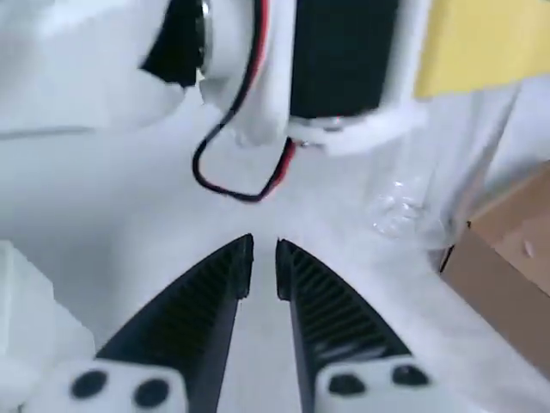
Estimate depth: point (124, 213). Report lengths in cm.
30.6 centimetres.

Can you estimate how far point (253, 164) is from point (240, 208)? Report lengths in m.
0.050 metres.

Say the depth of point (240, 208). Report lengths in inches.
11.8 inches.

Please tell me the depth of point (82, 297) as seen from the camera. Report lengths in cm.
25.8 centimetres.

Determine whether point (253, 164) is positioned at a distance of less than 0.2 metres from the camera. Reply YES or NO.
NO.

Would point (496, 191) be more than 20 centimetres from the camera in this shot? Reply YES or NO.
YES.

